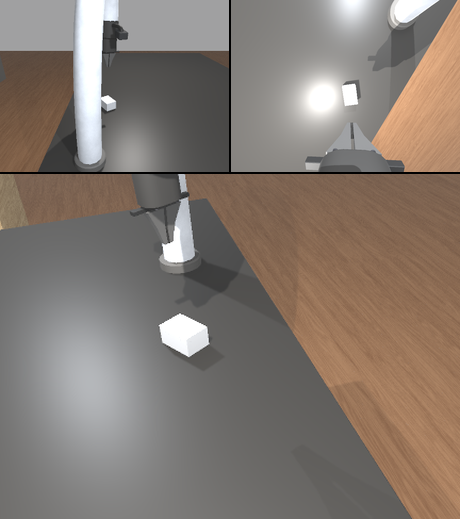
camera range gap the surface at (298, 158) over the surface at (233, 45) = 9.6 cm
3D distance between the box at (349, 94) and the surface at (426, 54) = 126.0 cm
estimated depth of the surface at (426, 54) = 100.6 cm
the surface at (293, 158)/the box at (349, 94) closer to camera = the box at (349, 94)
distance from camera to the surface at (336, 35) = 28.2 cm
distance between the surface at (273, 142) and the surface at (425, 41) = 72.0 cm
distant one of the surface at (425, 41), the surface at (273, 142) = the surface at (273, 142)
